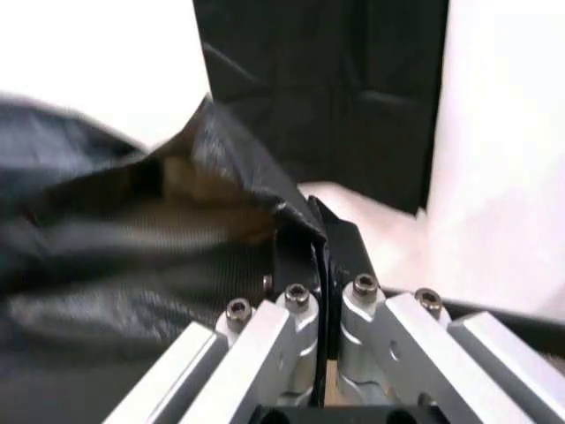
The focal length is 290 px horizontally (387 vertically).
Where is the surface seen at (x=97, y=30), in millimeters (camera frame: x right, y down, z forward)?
(-311, -236, 486)

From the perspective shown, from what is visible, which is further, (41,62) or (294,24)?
(41,62)

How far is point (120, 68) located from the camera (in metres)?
0.502

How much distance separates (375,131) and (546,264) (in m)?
0.285

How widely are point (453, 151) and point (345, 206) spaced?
15.9cm

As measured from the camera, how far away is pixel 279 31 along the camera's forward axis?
1.190 feet

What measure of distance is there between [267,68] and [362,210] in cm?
21.6

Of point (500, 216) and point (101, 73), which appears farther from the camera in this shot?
point (101, 73)

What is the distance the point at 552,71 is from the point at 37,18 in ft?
2.554

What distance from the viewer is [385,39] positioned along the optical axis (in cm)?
31.5

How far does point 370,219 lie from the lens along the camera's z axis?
1.494 ft

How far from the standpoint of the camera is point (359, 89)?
13.76 inches

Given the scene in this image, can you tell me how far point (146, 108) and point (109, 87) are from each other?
0.080 metres

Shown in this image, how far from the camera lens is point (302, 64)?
0.369m

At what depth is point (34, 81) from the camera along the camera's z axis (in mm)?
584

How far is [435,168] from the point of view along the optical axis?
15.45 inches

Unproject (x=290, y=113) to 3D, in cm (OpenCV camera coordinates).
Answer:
(1.6, -10.6, 40.1)

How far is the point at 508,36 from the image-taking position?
12.24 inches

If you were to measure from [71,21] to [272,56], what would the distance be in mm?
383

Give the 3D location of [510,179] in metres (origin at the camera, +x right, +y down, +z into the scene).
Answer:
(0.299, -0.034, 0.368)

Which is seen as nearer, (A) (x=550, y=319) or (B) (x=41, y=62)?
(A) (x=550, y=319)
